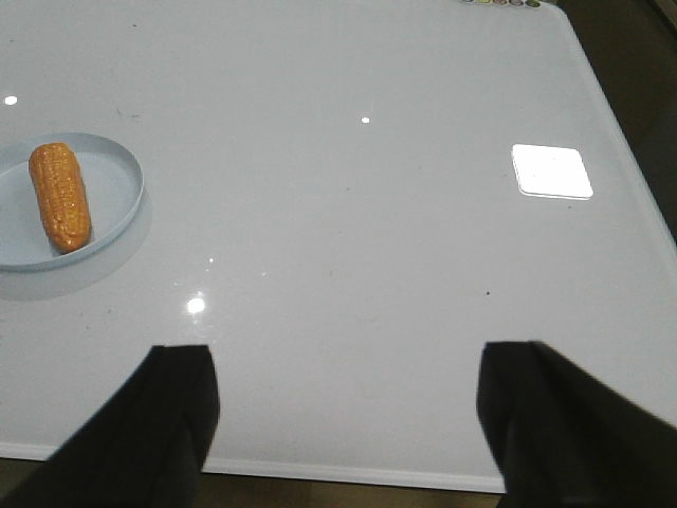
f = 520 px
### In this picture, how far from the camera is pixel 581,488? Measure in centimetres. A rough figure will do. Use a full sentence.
The distance from the camera to pixel 581,488 is 7cm.

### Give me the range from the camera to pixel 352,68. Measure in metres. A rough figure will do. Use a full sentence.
The camera is separated from pixel 352,68 by 0.73m.

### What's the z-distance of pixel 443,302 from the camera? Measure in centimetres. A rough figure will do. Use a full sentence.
Along the camera's viewing axis, pixel 443,302 is 49cm out.

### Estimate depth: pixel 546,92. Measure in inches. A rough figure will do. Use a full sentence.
The distance between the lens and pixel 546,92 is 28in.

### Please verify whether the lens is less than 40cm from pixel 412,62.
nope

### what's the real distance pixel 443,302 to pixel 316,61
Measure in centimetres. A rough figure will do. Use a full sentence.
Pixel 443,302 and pixel 316,61 are 42cm apart.

